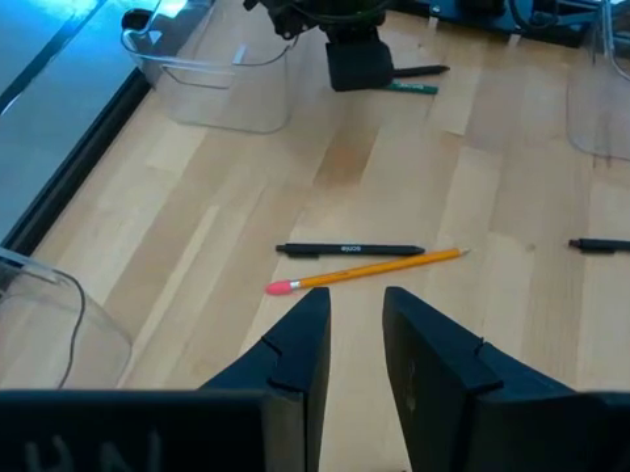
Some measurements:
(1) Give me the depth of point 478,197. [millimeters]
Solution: 447 millimeters
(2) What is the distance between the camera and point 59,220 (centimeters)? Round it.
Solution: 45 centimeters
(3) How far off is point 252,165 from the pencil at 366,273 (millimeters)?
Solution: 178 millimeters
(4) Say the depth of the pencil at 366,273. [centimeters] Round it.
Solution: 41 centimeters
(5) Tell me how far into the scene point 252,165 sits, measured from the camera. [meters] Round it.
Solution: 0.47 meters
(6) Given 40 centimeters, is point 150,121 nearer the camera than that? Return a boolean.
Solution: false
